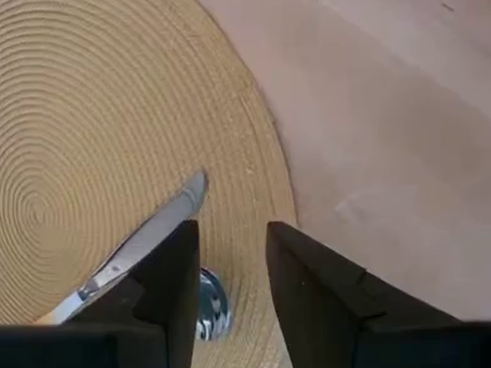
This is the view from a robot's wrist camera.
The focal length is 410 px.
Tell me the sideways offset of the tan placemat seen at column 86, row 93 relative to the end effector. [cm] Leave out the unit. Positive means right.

-8.2

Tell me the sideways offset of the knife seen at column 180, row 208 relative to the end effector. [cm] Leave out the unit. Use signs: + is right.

-2.1

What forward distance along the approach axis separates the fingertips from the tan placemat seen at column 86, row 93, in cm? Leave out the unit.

16.0

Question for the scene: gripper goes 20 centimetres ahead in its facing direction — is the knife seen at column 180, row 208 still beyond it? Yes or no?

No

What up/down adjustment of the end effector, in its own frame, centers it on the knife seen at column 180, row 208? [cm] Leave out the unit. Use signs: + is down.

4.4

